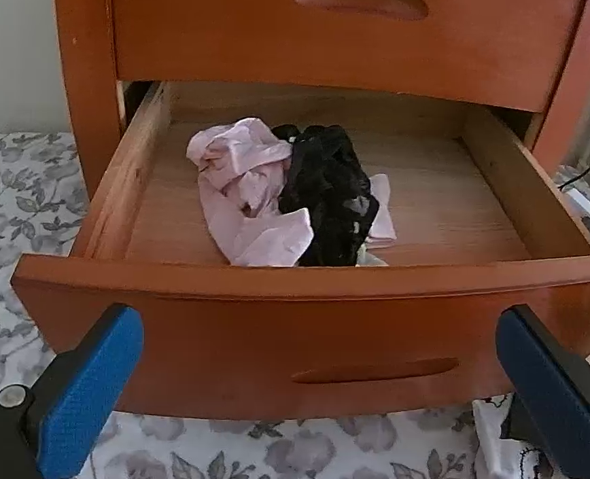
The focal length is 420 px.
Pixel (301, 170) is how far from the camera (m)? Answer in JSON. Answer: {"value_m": 0.282}
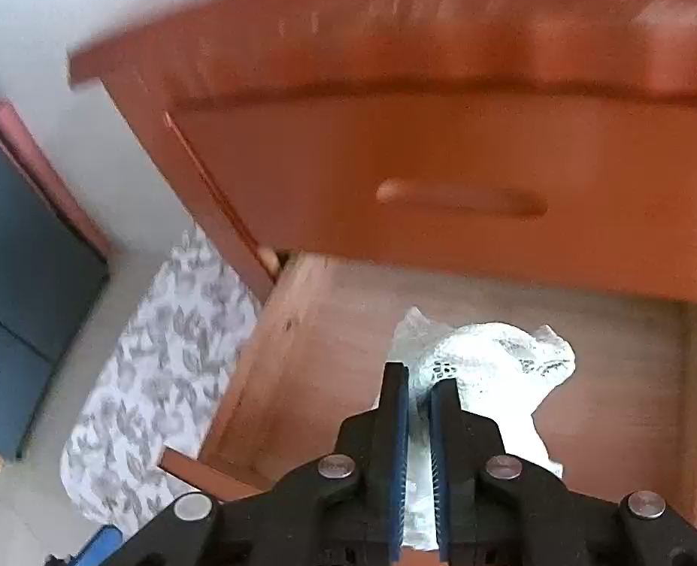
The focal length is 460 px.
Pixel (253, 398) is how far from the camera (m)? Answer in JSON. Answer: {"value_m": 0.381}
